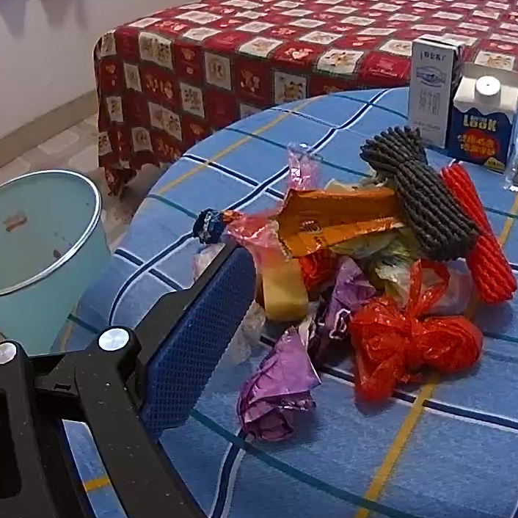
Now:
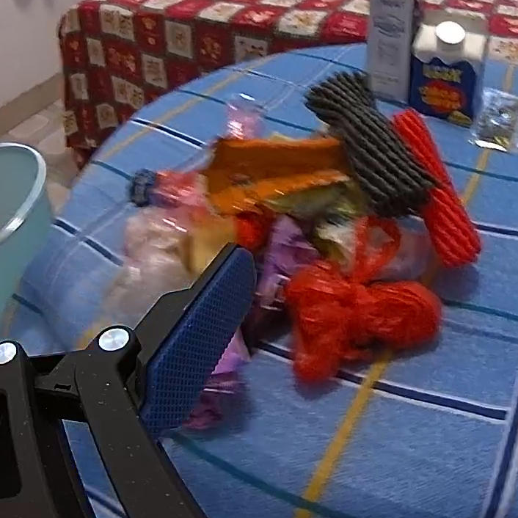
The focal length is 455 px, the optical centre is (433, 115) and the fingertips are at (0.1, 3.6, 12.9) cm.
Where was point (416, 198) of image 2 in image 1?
[463, 245]
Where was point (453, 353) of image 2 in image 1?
[491, 378]
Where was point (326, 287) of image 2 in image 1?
[385, 321]
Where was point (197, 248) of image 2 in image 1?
[265, 285]
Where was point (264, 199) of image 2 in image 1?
[330, 244]
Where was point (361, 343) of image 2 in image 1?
[414, 368]
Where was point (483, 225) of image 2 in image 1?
[517, 266]
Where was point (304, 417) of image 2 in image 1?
[366, 431]
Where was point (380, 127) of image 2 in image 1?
[431, 180]
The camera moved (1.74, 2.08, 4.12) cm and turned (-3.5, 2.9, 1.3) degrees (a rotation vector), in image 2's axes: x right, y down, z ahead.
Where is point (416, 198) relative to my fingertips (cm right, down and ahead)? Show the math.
Match in image 1: (463, 245)
Lens distortion: too large to triangulate
Depth by eye ≈ 26.6 cm
Right of the camera = (x - centre x) × depth / focal length = (416 - 433) × 26.6 / 455 = -1.0 cm
Down from the camera = (y - centre y) × depth / focal length = (198 - 115) × 26.6 / 455 = 4.9 cm
Offset = (right, down, depth) - fingertips = (-1.0, 4.9, 26.6) - (0.1, 3.6, 12.9) = (-1.1, 1.3, 13.7) cm
Would the fingertips close on that exact spot? no
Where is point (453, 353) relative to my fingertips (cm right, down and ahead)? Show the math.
Match in image 1: (491, 378)
Lens distortion: too large to triangulate
Depth by eye ≈ 23.6 cm
Right of the camera ≈ 1.1 cm
Down from the camera ≈ 13.7 cm
Offset = (right, down, depth) - fingertips = (1.1, 13.7, 23.6) - (0.1, 3.6, 12.9) = (1.0, 10.1, 10.7) cm
Would the fingertips close on that exact spot? no
